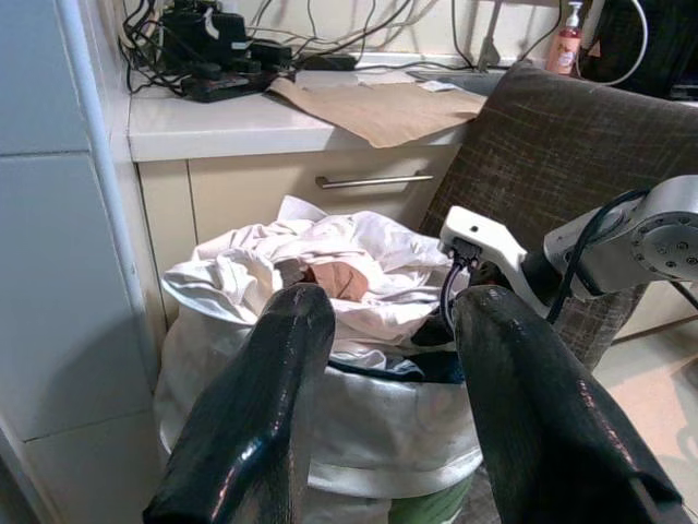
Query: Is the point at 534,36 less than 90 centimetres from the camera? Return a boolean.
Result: false
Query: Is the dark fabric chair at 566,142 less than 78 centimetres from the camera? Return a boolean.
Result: true
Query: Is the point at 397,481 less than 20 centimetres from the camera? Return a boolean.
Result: false
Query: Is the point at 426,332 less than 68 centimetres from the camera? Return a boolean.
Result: true
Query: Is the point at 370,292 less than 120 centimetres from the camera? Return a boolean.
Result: true
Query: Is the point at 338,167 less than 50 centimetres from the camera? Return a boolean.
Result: false
